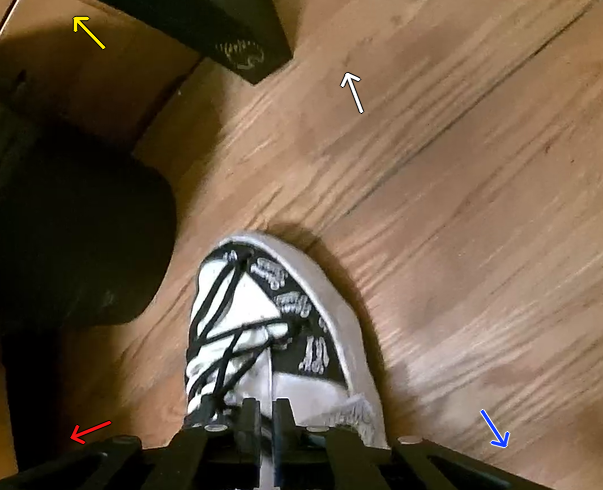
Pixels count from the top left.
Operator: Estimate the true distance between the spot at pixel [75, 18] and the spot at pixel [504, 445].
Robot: 20.7 inches
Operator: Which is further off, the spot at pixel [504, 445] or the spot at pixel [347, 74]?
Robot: the spot at pixel [347, 74]
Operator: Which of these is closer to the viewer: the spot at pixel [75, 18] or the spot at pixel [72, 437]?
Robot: the spot at pixel [75, 18]
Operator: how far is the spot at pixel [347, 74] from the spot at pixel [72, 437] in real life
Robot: 21.4 inches
